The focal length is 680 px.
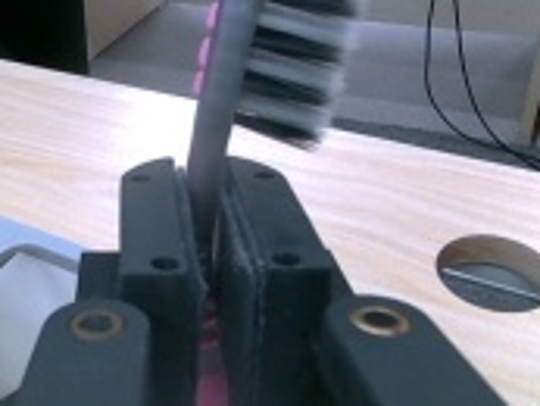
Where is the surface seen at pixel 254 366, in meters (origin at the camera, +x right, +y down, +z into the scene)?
(-0.002, 0.019, 0.081)

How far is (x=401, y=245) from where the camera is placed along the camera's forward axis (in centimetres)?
35.3

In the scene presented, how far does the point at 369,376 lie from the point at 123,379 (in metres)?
0.02

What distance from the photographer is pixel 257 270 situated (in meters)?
0.08

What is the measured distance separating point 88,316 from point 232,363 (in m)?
0.03

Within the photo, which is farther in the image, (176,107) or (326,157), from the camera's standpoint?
(176,107)

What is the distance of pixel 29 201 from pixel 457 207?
0.779 ft

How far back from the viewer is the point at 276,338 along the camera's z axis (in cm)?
8.0

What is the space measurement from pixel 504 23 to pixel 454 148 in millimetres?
276

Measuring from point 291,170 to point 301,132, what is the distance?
30.7 cm

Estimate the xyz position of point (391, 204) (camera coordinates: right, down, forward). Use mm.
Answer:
(62, 0, 377)

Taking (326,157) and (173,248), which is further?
(326,157)

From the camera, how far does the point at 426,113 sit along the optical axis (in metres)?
1.59

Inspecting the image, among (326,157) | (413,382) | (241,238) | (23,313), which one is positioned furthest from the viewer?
(326,157)

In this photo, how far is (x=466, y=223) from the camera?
0.37 m

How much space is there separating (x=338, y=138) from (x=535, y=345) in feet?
0.56

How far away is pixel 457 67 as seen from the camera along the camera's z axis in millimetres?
1511

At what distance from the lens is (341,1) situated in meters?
0.09

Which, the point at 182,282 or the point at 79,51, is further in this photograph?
the point at 79,51

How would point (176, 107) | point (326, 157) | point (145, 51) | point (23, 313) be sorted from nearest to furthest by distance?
point (23, 313), point (326, 157), point (176, 107), point (145, 51)

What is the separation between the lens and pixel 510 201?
378mm

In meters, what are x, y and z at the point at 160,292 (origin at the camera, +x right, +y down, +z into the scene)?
(-0.012, 0.010, 0.076)

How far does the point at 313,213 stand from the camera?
14.73 inches
